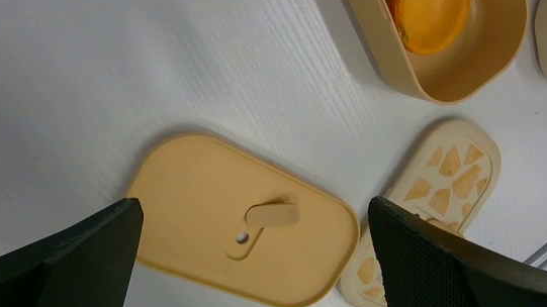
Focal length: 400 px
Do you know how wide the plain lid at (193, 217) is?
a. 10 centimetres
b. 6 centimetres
a.
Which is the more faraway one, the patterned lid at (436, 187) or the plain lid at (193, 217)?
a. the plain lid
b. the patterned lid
b.
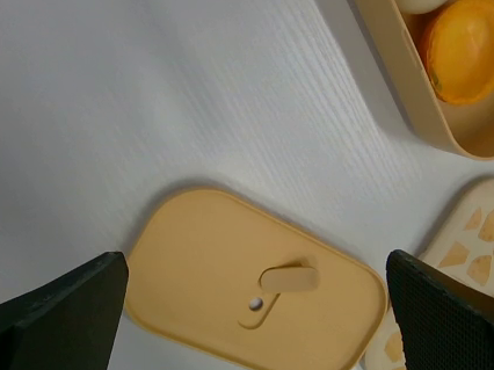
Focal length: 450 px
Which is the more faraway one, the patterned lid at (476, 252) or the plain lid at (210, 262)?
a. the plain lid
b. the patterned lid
b.
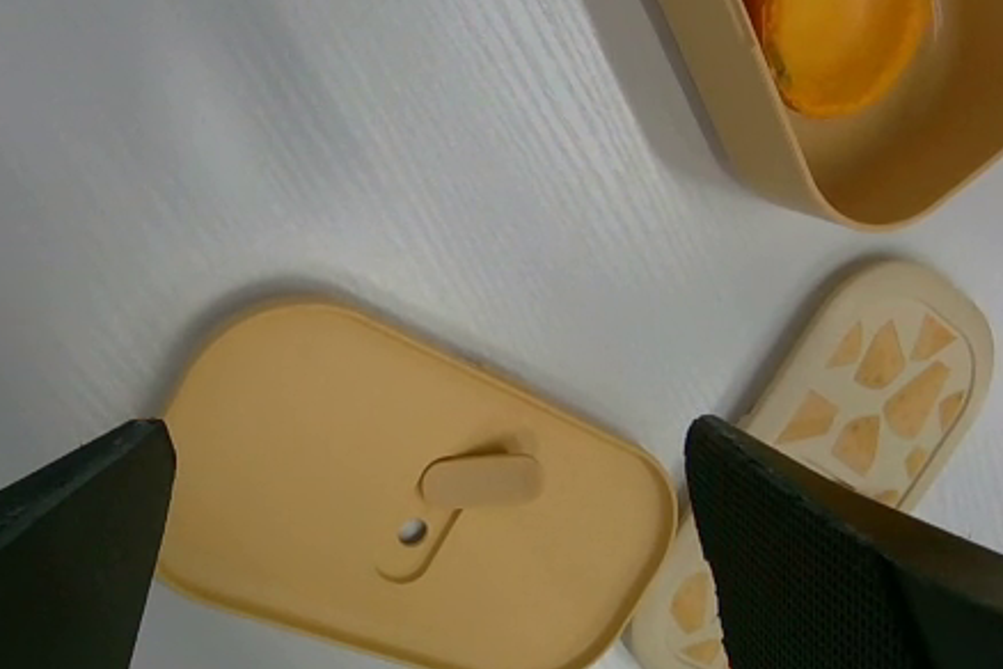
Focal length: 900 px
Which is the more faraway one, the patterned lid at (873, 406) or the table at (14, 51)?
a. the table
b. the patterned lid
b.
